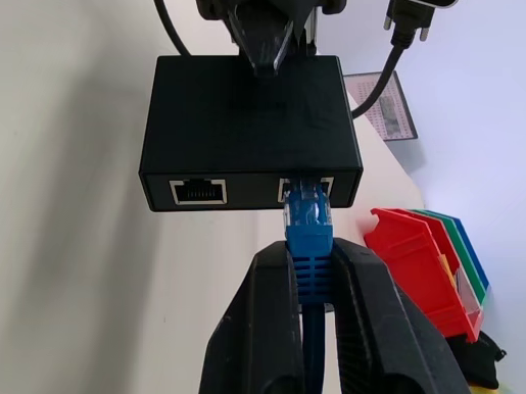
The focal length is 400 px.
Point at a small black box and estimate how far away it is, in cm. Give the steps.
Position in the image: (250, 131)
Edges: (145, 134), (354, 134)
Apparent size = 354 - 145 = 209 px
Physical size: about 6.3 cm
Depth = focal length * physical size / apparent size = 400 * 6.3 / 209 = 12.1 cm
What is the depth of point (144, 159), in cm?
11.5
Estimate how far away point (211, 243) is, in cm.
26.5
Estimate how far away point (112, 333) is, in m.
0.18
